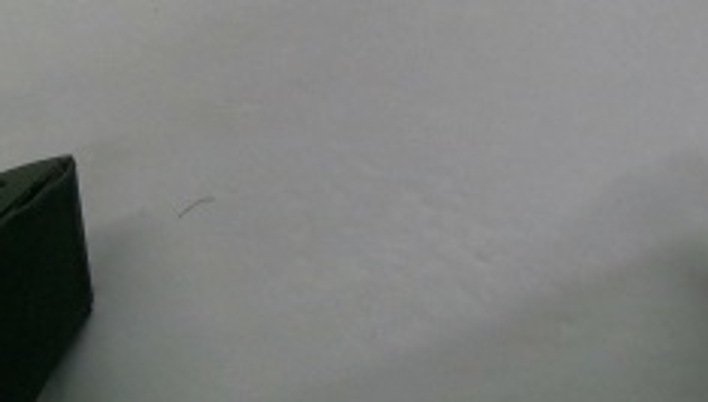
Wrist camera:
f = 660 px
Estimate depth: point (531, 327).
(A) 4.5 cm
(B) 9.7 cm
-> (B)
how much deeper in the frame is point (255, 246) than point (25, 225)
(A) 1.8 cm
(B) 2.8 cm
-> (B)
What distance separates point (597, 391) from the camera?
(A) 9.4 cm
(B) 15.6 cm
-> (A)
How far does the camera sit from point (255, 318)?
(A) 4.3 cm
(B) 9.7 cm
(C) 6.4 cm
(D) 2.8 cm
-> (B)
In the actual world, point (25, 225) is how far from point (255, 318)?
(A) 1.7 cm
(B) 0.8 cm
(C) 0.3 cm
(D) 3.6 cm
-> (D)
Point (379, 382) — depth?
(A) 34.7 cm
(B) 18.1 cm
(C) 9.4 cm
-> (C)
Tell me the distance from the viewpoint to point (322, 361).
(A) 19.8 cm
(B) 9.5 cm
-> (B)
